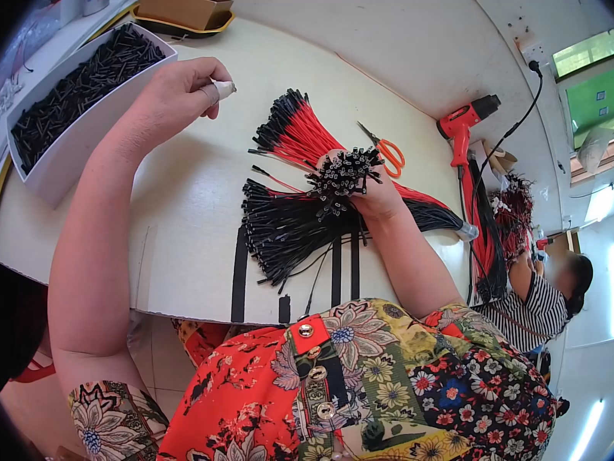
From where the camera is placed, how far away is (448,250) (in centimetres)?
47.9

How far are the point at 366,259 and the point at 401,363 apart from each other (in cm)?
19.4

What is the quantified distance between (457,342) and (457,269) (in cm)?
38.4

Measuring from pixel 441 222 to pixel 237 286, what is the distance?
0.407 meters

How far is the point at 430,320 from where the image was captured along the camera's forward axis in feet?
0.857

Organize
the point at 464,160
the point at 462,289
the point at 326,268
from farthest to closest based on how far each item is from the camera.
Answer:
1. the point at 464,160
2. the point at 462,289
3. the point at 326,268

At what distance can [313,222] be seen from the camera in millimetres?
299

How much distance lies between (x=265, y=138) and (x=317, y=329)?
24.4cm

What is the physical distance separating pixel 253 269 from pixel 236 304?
0.044 metres

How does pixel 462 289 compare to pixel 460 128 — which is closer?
pixel 462 289

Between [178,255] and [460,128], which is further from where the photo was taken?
[460,128]

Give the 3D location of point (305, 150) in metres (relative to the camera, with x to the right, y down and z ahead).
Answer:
(-0.003, -0.113, 0.321)

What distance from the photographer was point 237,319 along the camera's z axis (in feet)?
0.773

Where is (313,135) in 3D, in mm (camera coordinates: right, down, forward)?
(8, -139, 325)

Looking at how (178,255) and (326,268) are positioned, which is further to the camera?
(326,268)

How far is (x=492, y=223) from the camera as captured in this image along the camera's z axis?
0.563 meters

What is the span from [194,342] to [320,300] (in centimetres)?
28.1

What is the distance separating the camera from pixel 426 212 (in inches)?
15.90

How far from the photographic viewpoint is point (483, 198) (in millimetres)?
598

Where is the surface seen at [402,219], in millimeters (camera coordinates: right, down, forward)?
(128, -15, 300)

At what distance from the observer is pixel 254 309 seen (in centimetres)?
24.8

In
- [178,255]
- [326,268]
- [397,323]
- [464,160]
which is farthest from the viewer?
[464,160]

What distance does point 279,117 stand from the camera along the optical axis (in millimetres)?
301
